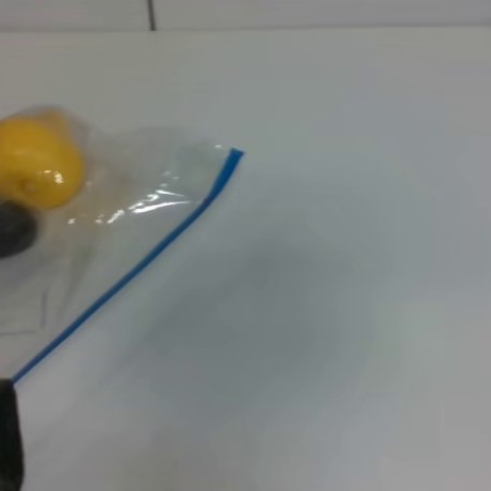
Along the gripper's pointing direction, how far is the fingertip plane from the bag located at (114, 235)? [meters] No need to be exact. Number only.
0.38
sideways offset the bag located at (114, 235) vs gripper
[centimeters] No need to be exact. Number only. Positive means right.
-10
